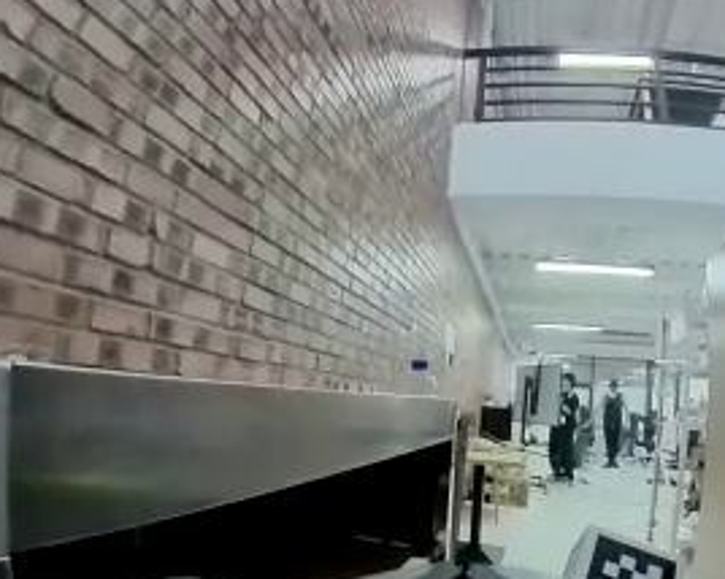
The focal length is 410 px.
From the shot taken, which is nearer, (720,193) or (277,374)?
(277,374)

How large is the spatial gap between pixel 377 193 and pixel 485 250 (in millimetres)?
2236

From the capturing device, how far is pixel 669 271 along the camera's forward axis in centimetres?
324.0

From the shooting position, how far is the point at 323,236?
134.0 centimetres

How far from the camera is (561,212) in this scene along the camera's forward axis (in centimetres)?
276.5

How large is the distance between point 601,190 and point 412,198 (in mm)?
1351

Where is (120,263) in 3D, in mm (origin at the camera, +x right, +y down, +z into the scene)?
(-416, -54, 692)

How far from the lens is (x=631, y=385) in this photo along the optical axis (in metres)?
4.107

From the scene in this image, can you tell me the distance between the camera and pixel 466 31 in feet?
11.150

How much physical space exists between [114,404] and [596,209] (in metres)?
3.061

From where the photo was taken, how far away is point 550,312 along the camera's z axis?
14.889 ft

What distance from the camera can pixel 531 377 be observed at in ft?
15.203

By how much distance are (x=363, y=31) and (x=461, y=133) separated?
1.570 metres

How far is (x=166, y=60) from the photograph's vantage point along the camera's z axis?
76.1cm

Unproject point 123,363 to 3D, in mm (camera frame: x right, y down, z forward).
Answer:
(-419, 114, 683)

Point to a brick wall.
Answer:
(82, 90)

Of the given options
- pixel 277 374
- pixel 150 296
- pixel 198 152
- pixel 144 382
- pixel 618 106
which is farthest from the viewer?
pixel 618 106

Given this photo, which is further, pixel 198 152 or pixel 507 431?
pixel 507 431
